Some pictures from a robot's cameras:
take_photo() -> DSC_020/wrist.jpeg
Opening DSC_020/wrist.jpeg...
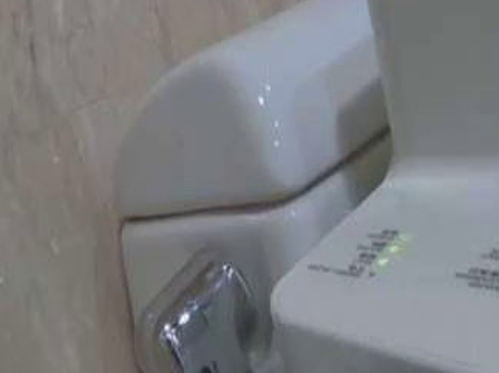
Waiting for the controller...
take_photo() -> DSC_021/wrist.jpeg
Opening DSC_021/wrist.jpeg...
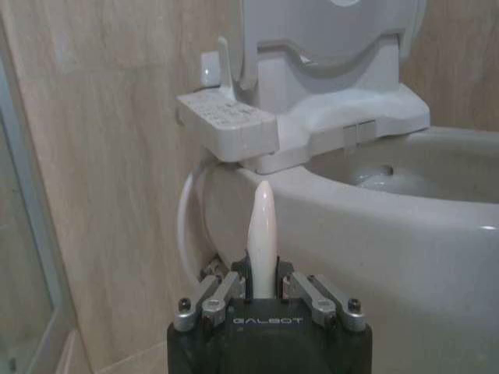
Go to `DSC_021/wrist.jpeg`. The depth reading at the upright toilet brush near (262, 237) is 0.186 metres.
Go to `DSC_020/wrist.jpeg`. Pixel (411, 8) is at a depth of 0.256 metres.
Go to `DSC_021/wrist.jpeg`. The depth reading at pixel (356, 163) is 0.500 metres.
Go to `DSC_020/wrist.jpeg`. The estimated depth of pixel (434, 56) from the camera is 0.254 metres.
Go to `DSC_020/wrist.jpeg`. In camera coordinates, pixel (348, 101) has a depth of 0.340 metres.
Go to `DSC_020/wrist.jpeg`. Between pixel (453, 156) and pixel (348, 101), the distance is 0.094 metres.
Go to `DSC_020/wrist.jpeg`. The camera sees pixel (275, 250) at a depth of 0.309 metres.
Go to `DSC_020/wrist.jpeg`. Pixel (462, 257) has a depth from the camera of 0.200 metres.
